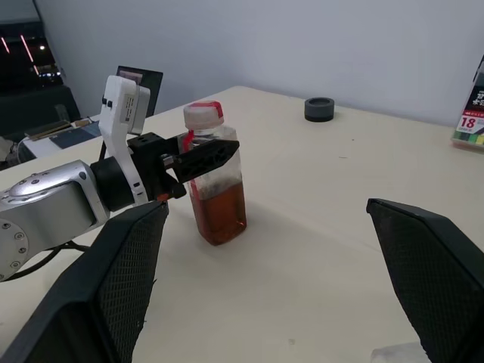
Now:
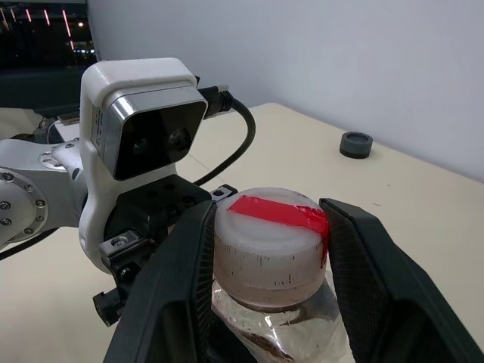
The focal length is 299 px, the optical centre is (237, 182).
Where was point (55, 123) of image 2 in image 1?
[24, 140]
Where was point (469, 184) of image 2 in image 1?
[428, 128]
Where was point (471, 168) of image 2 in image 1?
[429, 113]
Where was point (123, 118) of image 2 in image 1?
moved
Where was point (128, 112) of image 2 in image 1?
moved
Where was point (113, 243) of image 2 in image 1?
moved
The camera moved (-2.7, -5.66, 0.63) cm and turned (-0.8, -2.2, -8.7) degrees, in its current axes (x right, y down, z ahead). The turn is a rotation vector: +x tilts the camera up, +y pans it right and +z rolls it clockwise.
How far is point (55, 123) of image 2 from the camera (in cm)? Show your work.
Same point in image 1: (24, 140)
Lens distortion: small
Without the rotation = (24, 140) rotated by (0.8, 2.2, 8.7) degrees = (49, 107)
Parallax in y = 107 - 123 = -16 px
Pixels from centre = 107 - 182 = -75 px
Depth = (focal length · move down - pixels from centre · move ahead) / parallax = (299 · (-5.66) - (-75) · 0.63) / (-16) = (-1692.34 - (-47.25)) / (-16) = -1645.09 / (-16) = 102.8 cm
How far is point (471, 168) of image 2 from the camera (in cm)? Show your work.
Same point in image 1: (429, 113)
Lens distortion: small
Without the rotation = (429, 113) rotated by (0.8, 2.2, 8.7) degrees = (455, 138)
Parallax in y = 138 - 168 = -30 px
Pixels from centre = 138 - 182 = -44 px
Depth = (focal length · move down - pixels from centre · move ahead) / parallax = (299 · (-5.66) - (-44) · 0.63) / (-30) = (-1692.34 - (-27.72)) / (-30) = -1664.62 / (-30) = 55.5 cm
